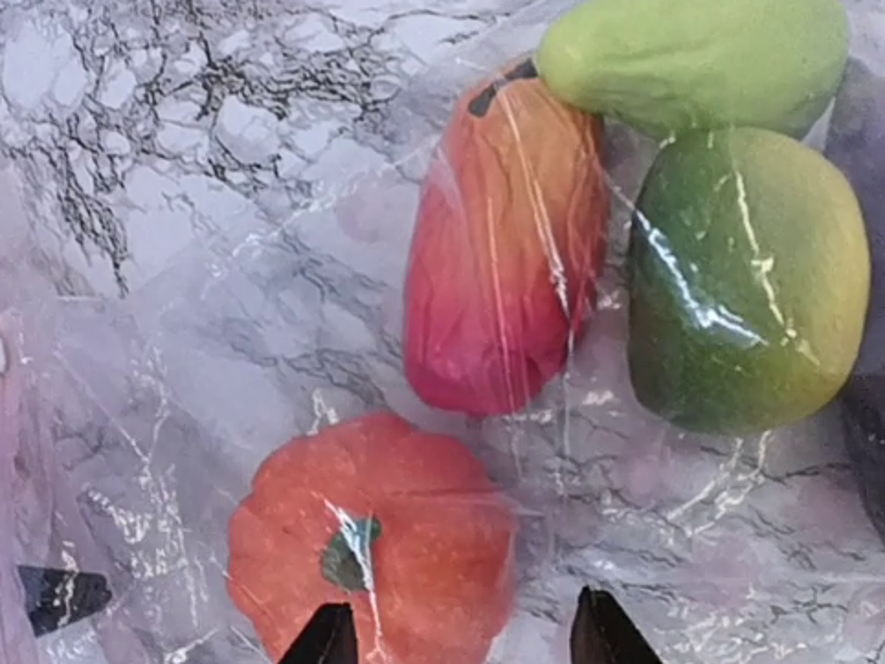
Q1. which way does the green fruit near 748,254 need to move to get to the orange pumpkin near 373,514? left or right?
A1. left

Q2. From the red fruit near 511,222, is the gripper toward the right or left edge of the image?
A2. left

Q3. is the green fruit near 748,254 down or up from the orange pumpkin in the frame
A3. up

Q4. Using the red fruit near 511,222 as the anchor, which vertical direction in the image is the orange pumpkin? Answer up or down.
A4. down

